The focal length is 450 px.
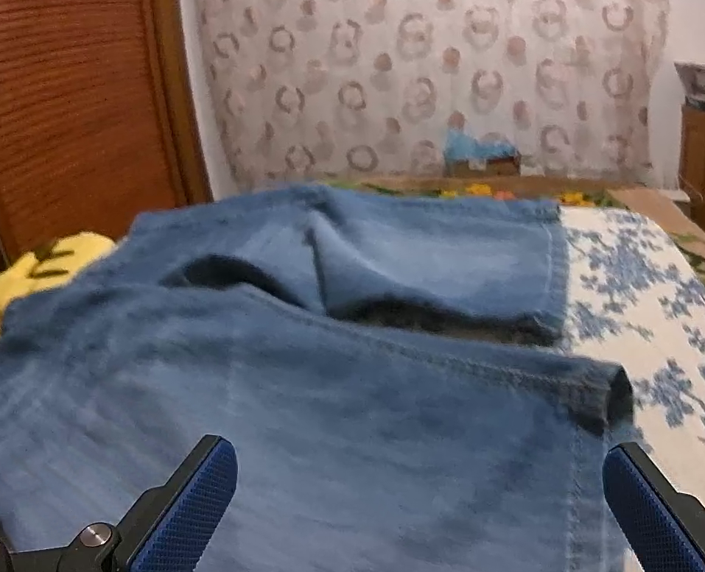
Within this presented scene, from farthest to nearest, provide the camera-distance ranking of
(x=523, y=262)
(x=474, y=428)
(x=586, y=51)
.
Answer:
(x=586, y=51) → (x=523, y=262) → (x=474, y=428)

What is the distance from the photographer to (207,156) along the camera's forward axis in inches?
94.94

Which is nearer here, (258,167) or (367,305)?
(367,305)

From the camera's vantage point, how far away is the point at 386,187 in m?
1.49

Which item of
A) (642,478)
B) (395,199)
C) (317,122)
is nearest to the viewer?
(642,478)

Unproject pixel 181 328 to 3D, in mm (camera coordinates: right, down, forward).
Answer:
(-104, 24, 262)

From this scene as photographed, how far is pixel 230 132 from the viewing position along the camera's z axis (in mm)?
2322

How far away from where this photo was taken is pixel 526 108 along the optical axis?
190.5cm

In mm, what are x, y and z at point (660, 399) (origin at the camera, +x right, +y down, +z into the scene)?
(163, 60, 196)

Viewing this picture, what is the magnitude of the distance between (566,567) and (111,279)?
0.48 meters

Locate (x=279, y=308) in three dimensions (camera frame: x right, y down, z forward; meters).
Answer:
(-0.046, 0.014, 0.281)

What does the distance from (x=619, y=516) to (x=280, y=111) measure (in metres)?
2.37

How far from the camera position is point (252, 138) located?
91.04 inches

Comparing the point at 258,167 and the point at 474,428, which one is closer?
the point at 474,428

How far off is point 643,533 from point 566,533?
88 millimetres

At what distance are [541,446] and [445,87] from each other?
2.07 meters

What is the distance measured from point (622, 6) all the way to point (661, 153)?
756 mm

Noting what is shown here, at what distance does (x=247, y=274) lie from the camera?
32.3cm

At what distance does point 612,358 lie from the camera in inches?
9.17

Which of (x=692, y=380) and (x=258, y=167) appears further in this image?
(x=258, y=167)

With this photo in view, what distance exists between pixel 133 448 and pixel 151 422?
19 millimetres

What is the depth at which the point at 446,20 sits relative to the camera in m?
1.81

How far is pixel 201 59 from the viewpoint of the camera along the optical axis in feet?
7.05
